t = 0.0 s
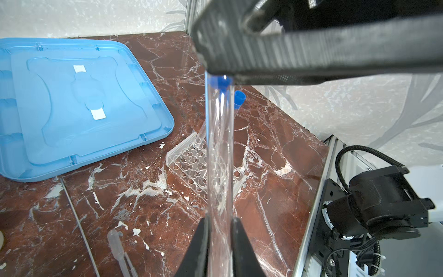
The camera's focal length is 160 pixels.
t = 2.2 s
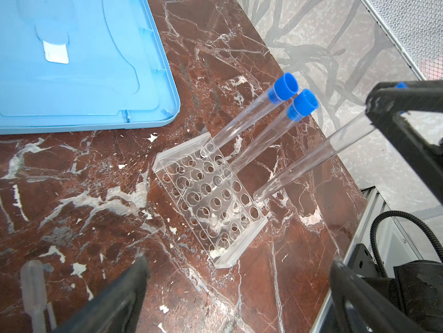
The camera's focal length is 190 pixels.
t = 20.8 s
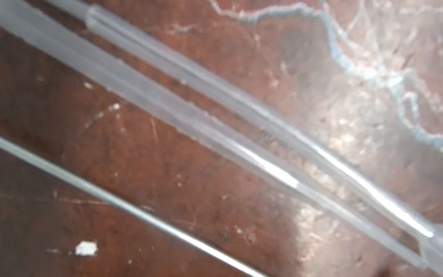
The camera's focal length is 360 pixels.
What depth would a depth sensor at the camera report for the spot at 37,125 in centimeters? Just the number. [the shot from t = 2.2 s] 19.2
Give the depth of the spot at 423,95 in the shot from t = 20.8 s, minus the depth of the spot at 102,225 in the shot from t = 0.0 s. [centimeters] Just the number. -12.8
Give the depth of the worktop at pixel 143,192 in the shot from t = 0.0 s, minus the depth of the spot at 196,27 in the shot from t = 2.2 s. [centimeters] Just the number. -13.3
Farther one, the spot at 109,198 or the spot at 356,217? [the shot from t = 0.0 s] spot at 356,217
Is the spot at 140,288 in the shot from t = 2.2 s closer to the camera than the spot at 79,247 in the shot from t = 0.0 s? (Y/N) Y
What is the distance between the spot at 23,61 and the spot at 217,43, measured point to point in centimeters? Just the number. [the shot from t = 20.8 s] 4.1
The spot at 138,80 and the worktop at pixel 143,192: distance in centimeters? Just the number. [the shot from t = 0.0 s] 27.0
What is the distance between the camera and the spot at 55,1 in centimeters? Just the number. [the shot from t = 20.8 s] 7.2
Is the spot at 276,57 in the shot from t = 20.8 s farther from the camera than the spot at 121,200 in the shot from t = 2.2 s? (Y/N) N
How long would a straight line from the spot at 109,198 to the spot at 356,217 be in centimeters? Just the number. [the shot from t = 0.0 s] 41.3
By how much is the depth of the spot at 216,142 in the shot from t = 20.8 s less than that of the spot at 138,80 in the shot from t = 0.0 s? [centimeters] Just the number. 31.2
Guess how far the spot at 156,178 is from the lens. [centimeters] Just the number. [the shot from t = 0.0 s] 27.1
